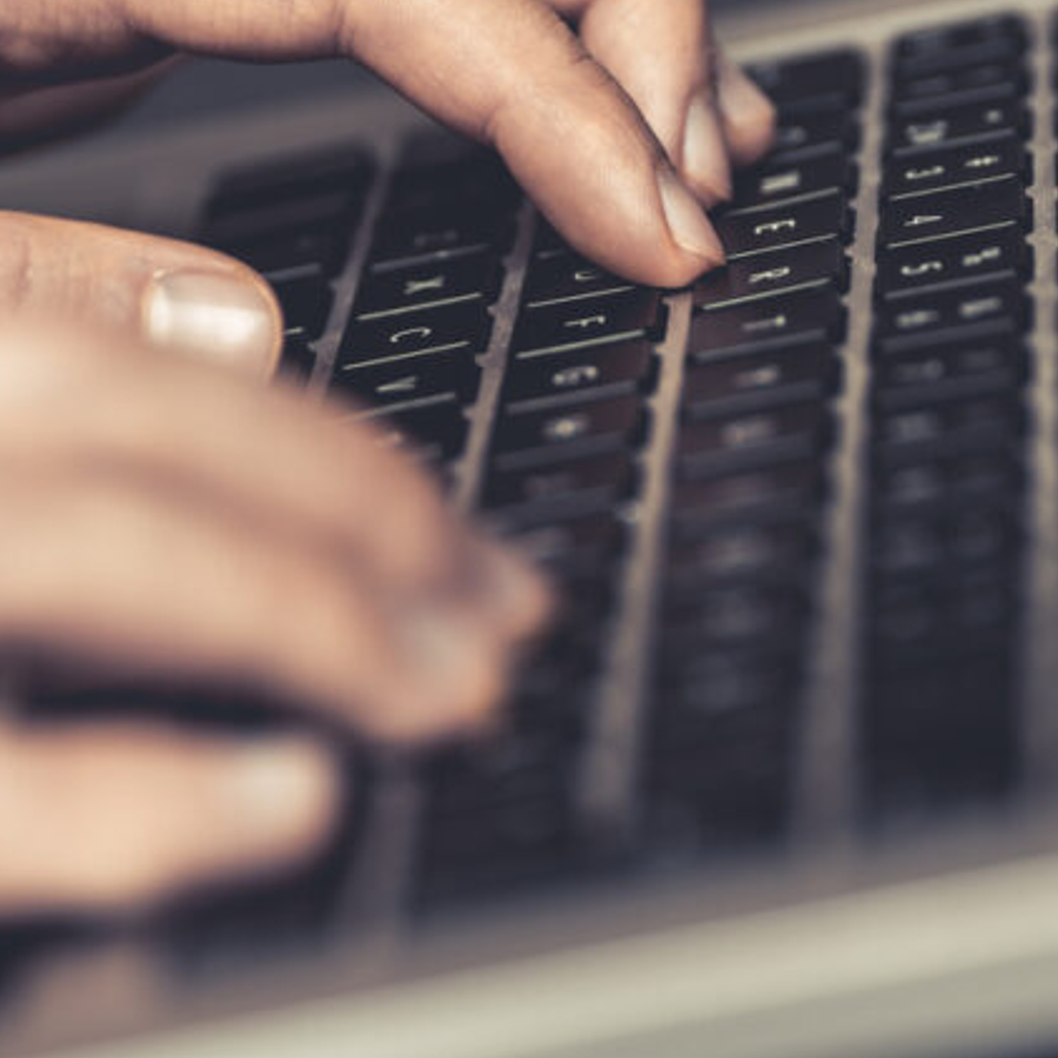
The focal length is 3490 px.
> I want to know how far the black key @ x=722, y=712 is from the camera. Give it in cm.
29.6 cm
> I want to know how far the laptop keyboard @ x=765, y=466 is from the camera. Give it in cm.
33.1 cm
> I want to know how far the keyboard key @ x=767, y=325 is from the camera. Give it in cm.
36.3 cm
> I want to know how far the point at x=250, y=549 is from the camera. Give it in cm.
29.1 cm
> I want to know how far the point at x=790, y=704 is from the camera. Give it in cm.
29.5 cm
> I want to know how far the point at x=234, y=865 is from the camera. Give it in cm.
28.7 cm
